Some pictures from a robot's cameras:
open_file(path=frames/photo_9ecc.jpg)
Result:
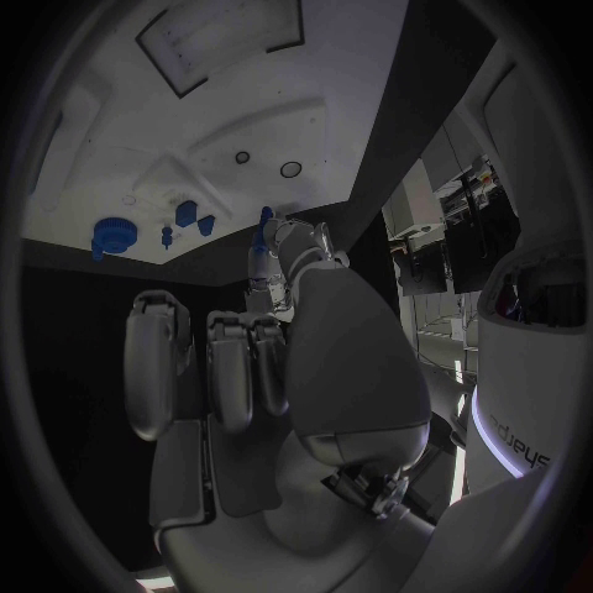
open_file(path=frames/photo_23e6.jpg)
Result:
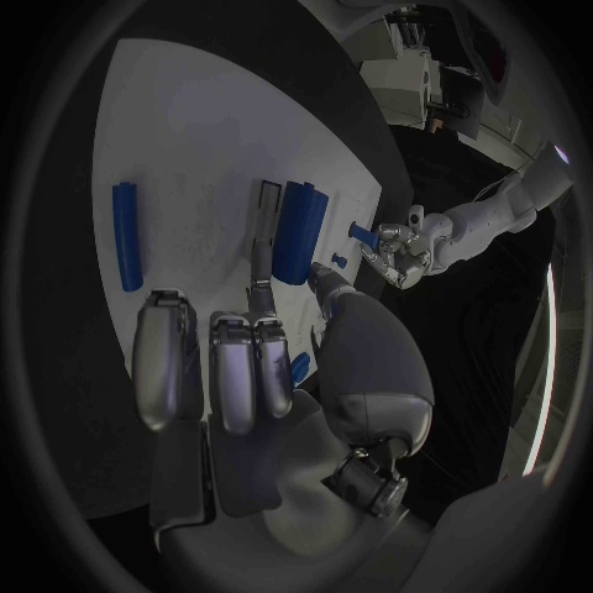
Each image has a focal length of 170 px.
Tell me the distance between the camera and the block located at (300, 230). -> The estimated depth of the block located at (300, 230) from the camera is 110 mm.
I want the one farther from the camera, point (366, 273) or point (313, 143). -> Of point (366, 273) and point (313, 143), the more distant from the viewpoint is point (366, 273).
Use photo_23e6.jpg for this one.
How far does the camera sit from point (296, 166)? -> Point (296, 166) appears at a camera distance of 136 mm.
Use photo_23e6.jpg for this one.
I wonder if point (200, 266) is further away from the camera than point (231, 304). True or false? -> False.
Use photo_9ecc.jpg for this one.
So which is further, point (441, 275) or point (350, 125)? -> Of point (441, 275) and point (350, 125), the one sitting further away is point (441, 275).
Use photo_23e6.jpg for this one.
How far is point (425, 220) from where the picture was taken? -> The image puts point (425, 220) at a depth of 274 mm.
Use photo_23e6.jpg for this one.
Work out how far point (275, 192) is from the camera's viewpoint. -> The distance between the lens and point (275, 192) is 128 mm.
